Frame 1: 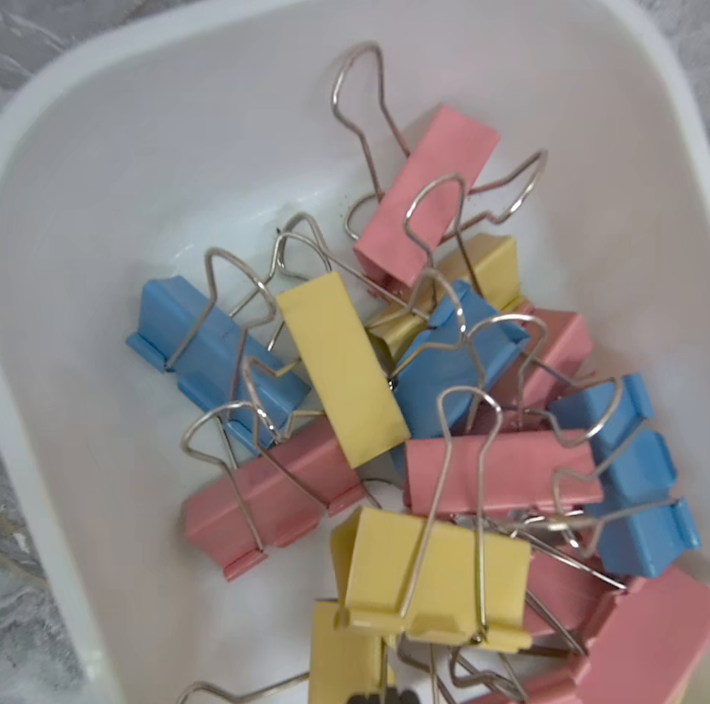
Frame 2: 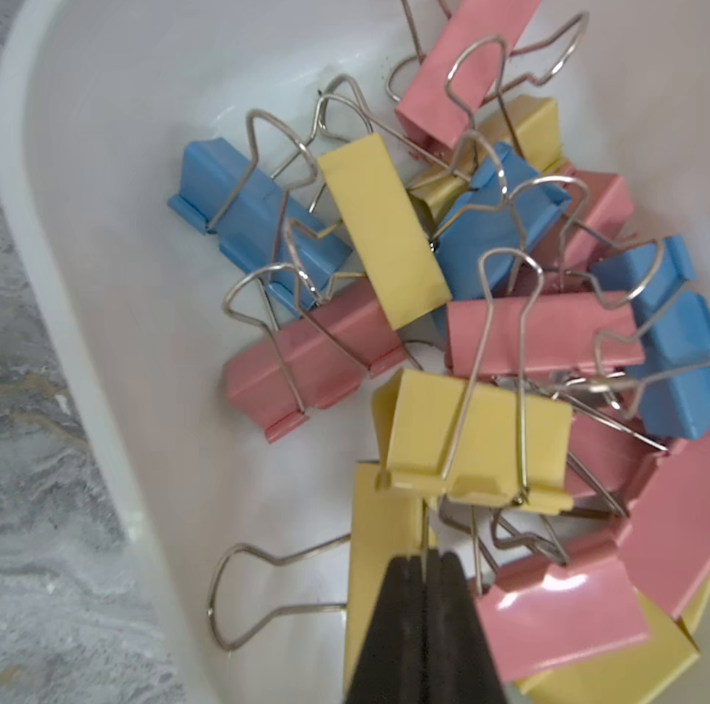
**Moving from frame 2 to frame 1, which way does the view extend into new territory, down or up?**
up

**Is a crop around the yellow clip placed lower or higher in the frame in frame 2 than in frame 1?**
higher

